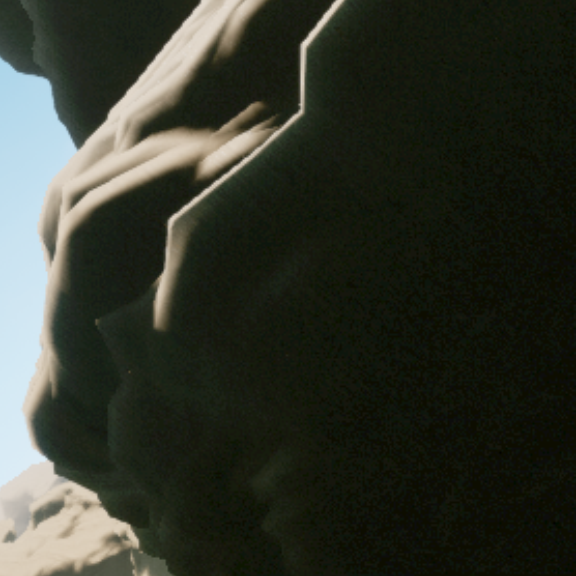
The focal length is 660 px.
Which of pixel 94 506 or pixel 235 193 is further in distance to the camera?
pixel 94 506

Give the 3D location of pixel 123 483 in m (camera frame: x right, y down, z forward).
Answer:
(-2.36, 2.88, 9.62)

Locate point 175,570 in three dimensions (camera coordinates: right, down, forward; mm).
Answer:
(-1182, 3011, 6859)

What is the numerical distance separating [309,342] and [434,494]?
63.7 inches

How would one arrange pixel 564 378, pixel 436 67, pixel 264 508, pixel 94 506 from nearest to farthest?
pixel 436 67
pixel 564 378
pixel 264 508
pixel 94 506

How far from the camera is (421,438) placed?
496cm

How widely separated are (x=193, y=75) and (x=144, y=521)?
6.85 m

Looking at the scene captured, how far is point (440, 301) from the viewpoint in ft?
16.1

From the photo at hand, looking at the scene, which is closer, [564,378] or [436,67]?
[436,67]

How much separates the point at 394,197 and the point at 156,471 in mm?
3589

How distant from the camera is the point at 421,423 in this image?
4.93m

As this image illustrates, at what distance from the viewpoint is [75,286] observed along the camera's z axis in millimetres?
6856

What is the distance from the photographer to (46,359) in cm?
839

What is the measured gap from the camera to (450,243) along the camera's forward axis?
188 inches

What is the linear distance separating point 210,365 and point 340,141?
6.56ft

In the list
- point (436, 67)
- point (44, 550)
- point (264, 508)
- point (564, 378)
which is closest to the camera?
point (436, 67)

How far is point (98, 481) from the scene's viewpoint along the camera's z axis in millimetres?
9471

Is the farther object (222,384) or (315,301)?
(222,384)

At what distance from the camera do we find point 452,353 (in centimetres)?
486

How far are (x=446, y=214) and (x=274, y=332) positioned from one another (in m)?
1.53

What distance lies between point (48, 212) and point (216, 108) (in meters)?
2.25

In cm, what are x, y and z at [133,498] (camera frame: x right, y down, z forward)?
(-234, 326, 1012)

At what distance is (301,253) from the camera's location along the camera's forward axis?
5.01 meters
